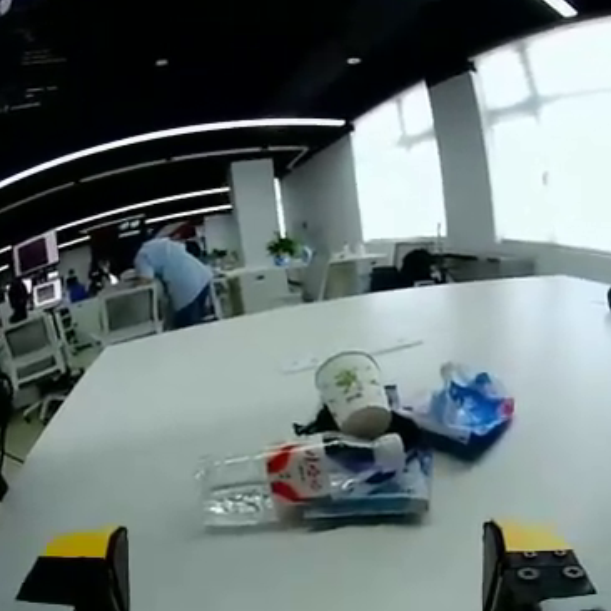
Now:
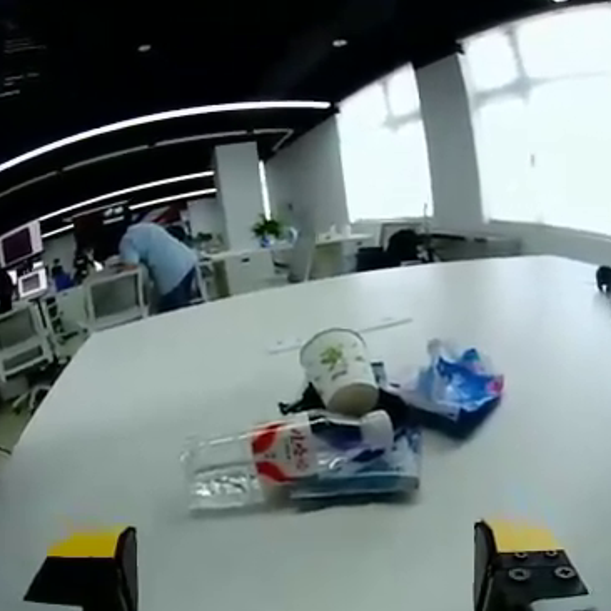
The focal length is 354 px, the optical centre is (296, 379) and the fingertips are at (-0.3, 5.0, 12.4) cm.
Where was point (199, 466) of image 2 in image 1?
[214, 484]
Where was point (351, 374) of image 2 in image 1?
[365, 397]
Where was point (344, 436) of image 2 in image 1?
[357, 458]
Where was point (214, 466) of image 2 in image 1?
[229, 485]
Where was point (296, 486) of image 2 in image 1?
[309, 506]
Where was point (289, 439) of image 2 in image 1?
[303, 460]
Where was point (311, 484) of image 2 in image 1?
[324, 505]
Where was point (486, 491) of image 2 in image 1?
[495, 512]
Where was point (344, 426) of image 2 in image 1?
[358, 448]
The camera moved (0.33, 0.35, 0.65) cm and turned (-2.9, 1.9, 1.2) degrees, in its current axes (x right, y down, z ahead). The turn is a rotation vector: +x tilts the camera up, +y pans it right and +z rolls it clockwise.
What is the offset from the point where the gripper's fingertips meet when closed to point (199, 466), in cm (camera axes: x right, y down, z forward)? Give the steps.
In image 1: (214, 484)
Lens distortion: small
With the camera's turn undone = (214, 484) rotated by (2.9, -1.9, -1.2) degrees = (205, 467)
Parallax in x = 205 − 199 = 6 px, too small to triangulate
Depth ≈ 32.4 cm
Right of the camera ≈ -9.3 cm
Down from the camera ≈ 8.4 cm
From the fingertips = (right, down, depth) − fingertips = (-9.3, 8.4, 32.4) − (-0.3, 5.0, 12.4) = (-9.0, 3.4, 20.0) cm
Is that point where the fingertips would close? no
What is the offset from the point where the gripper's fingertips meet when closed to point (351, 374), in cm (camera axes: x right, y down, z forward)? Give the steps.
In image 1: (365, 397)
Lens distortion: small
With the camera's turn undone = (365, 397) rotated by (2.9, -1.9, -1.2) degrees = (353, 378)
Parallax in y = 378 − 374 = 4 px, too small to triangulate
Depth ≈ 33.3 cm
Right of the camera = (x − centre x) × depth ÷ focal length = (351 − 296) × 33.3 ÷ 354 = 5.2 cm
Down from the camera = (y − centre y) × depth ÷ focal length = (374 − 379) × 33.3 ÷ 354 = -0.5 cm
From the fingertips = (right, down, depth) − fingertips = (5.2, -0.5, 33.3) − (-0.3, 5.0, 12.4) = (5.5, -5.5, 20.9) cm
Is that point where the fingertips would close? no
